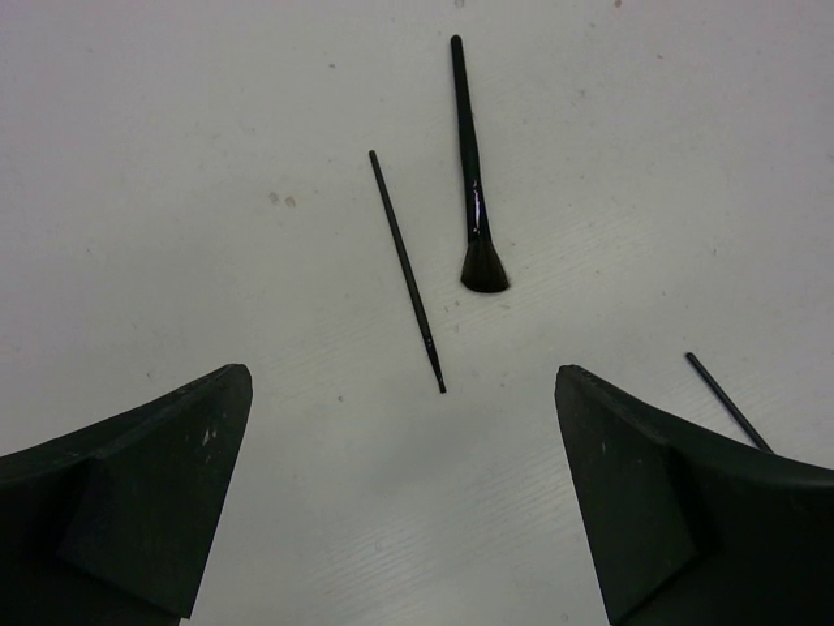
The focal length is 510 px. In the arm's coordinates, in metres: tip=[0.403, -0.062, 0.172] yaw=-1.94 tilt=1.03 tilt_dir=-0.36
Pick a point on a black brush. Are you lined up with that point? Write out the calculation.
Black brush: at (485, 277)
Spot straight below the gripper: (417, 386)
Error right in the picture ≈ 0.043 m
Error up in the picture ≈ 0.067 m
Picture right, in the arm's axes = (cos(yaw), sin(yaw)) = (cos(-1.94), sin(-1.94)) = (-0.361, -0.933)
Picture up, in the arm's axes = (-sin(yaw), cos(yaw)) = (0.933, -0.361)
Move = error right × picture right + error up × picture up = 0.043 × (-0.361, -0.933) + 0.067 × (0.933, -0.361) = (0.047, -0.064) m
Target = tip + move = (0.403, -0.062) + (0.047, -0.064) = (0.450, -0.126) m
Distance to move = √(0.047² + (-0.064)²) = 0.079 m
Lined up (within 0.02 m)? 0.079 ≥ 0.02, so no
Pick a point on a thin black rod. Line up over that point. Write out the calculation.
Thin black rod: at (374, 162)
Spot straight below the gripper: (417, 386)
Error right in the picture ≈ -0.028 m
Error up in the picture ≈ 0.145 m
Picture right, in the arm's axes = (cos(yaw), sin(yaw)) = (cos(-1.94), sin(-1.94)) = (-0.361, -0.933)
Picture up, in the arm's axes = (-sin(yaw), cos(yaw)) = (0.933, -0.361)
Move = error right × picture right + error up × picture up = -0.028 × (-0.361, -0.933) + 0.145 × (0.933, -0.361) = (0.145, -0.026) m
Target = tip + move = (0.403, -0.062) + (0.145, -0.026) = (0.548, -0.088) m
Distance to move = √(0.145² + (-0.026)²) = 0.147 m
Lined up before the move (within 0.02 m)? 0.147 ≥ 0.02, so no
